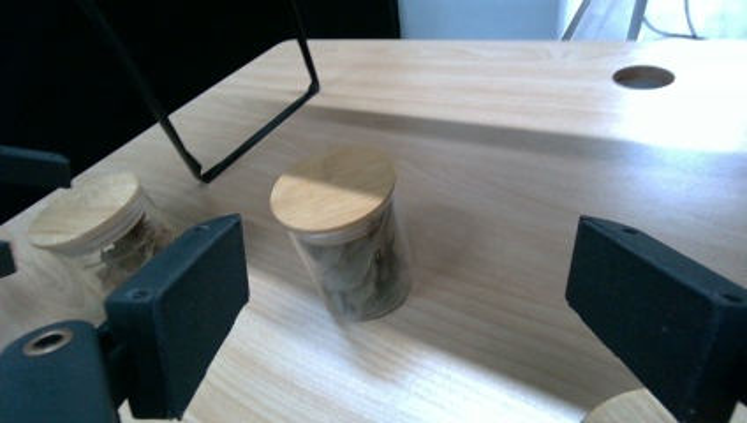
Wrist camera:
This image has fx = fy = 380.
Q1. Measure longest side of the tall jar. Measure in centimeters.
A1. about 10.1 cm

Q2. Does the width of the tall jar exceed 3 cm?
A2. yes

Q3. Looking at this photo, what's the depth of the tall jar (centimeters)?
A3. about 18.1 cm

